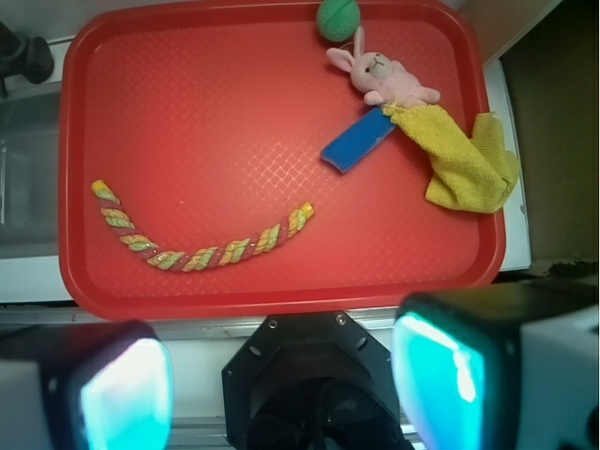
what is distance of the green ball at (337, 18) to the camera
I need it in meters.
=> 0.274 meters
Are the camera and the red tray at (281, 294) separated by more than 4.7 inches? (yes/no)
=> yes
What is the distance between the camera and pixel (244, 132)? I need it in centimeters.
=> 29.5 centimeters
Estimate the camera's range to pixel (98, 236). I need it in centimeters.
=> 28.6 centimeters
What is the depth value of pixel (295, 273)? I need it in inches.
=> 11.3 inches
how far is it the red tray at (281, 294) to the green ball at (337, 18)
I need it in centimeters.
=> 25.9 centimeters
